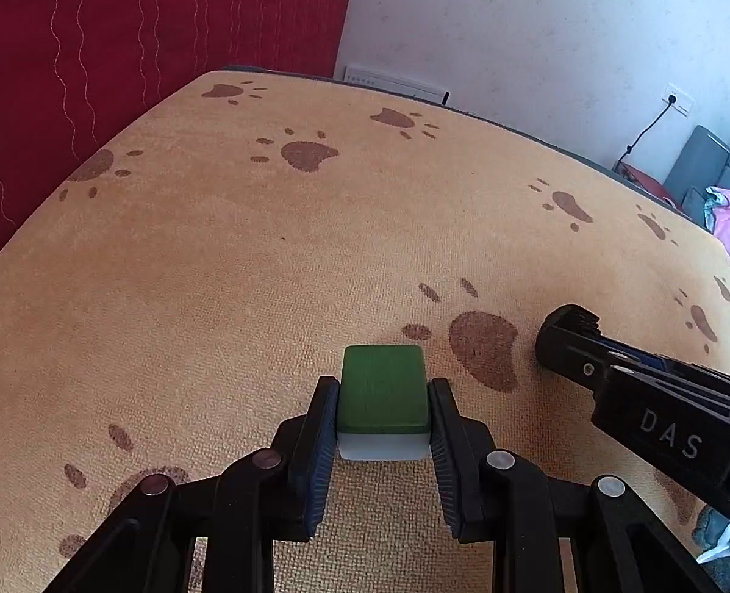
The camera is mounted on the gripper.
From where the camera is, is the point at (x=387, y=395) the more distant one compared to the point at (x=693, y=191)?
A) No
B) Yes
A
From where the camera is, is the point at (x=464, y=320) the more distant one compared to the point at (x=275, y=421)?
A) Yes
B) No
A
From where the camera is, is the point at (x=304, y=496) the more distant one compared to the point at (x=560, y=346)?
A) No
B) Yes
A
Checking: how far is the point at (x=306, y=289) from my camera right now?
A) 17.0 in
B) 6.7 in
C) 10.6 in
B
